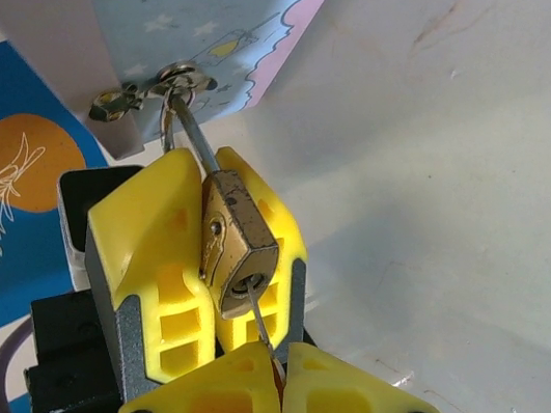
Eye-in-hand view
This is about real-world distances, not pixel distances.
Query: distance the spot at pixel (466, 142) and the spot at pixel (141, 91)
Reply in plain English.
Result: Close to 9.2 centimeters.
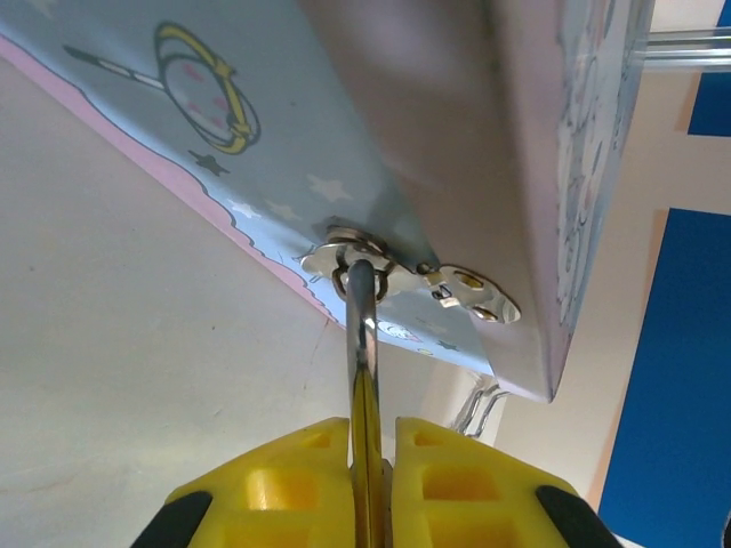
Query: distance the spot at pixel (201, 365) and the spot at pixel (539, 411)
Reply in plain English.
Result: Close to 56.7 centimeters.
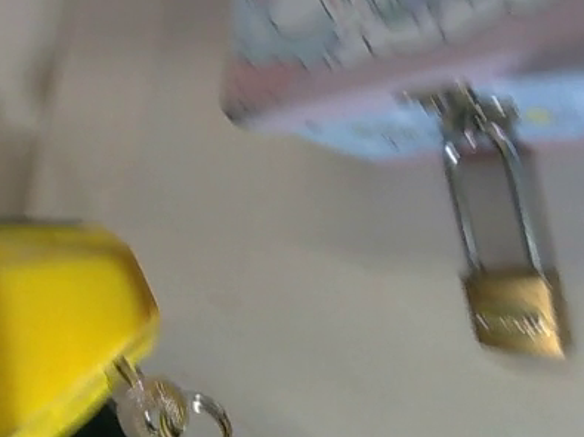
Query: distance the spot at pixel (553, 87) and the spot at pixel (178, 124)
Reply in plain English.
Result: Close to 29.4 centimeters.
